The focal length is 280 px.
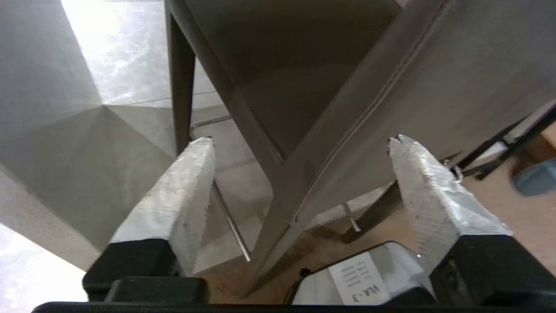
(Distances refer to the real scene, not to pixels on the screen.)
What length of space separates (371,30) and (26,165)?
46.8cm

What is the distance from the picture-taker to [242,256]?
760 millimetres

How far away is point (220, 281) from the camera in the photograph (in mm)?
715

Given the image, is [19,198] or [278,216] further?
[278,216]

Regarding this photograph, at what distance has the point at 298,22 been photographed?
1.352ft

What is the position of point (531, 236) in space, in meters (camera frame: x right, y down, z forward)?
(0.934, 0.281, 1.019)

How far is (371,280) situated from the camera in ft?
1.88

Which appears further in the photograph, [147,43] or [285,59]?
[147,43]

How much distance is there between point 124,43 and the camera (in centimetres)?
108.6

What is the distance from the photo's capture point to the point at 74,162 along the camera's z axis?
1.269 feet

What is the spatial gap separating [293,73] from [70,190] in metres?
0.30

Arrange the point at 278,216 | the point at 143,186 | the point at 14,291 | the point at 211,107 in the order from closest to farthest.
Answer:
1. the point at 278,216
2. the point at 14,291
3. the point at 143,186
4. the point at 211,107

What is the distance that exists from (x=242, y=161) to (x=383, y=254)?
503mm

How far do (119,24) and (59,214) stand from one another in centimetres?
114.3

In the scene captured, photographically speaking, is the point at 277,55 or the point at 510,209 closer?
the point at 277,55

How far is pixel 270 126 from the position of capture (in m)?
0.31

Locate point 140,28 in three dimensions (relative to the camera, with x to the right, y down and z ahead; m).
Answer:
(-0.569, -0.542, 1.149)

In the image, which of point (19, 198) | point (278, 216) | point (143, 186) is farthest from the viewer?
point (143, 186)

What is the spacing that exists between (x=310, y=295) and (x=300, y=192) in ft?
1.22

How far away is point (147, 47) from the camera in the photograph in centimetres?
109.9

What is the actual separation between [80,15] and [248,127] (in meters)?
1.22

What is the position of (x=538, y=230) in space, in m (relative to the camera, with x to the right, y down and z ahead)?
(0.983, 0.265, 1.043)

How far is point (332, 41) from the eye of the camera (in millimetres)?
407
